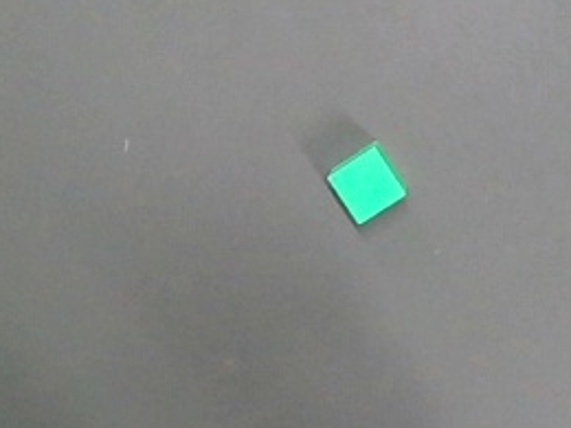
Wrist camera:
### How much jaw opening does the green cube require?
4.0 centimeters

### Give the depth of the green cube relative to the camera.
54.8 centimeters

